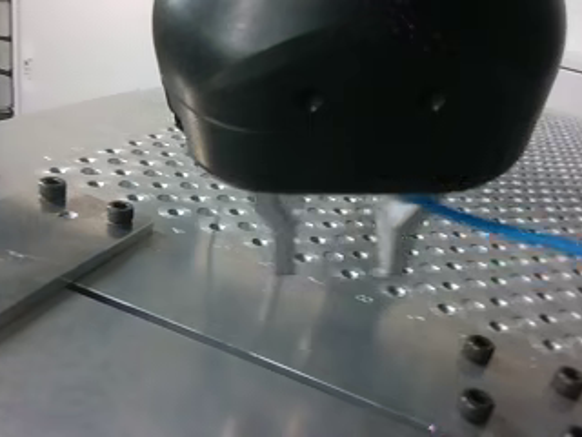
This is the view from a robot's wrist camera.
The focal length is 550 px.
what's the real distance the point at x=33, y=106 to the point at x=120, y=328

I'd say 1668mm.

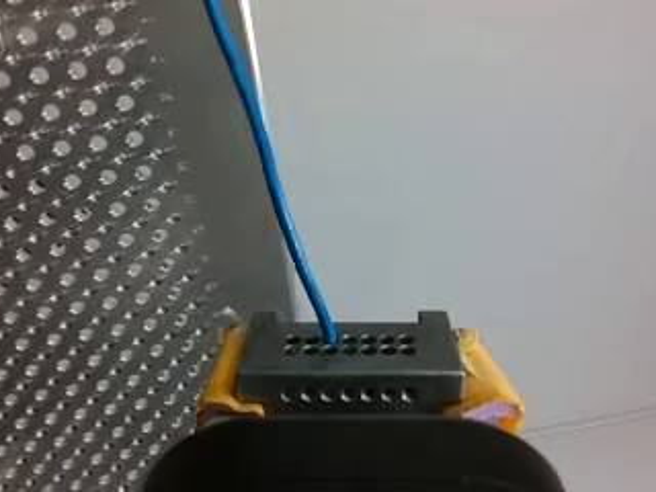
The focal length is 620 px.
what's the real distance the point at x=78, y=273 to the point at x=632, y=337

I'd say 1201mm.

